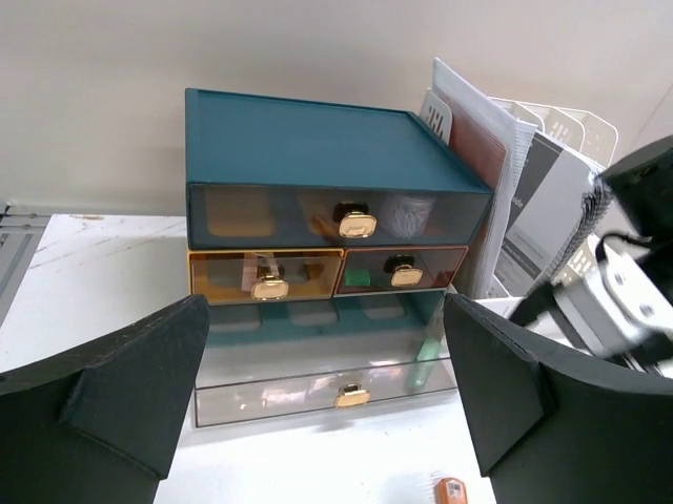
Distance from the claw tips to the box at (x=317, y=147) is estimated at 0.339 m.
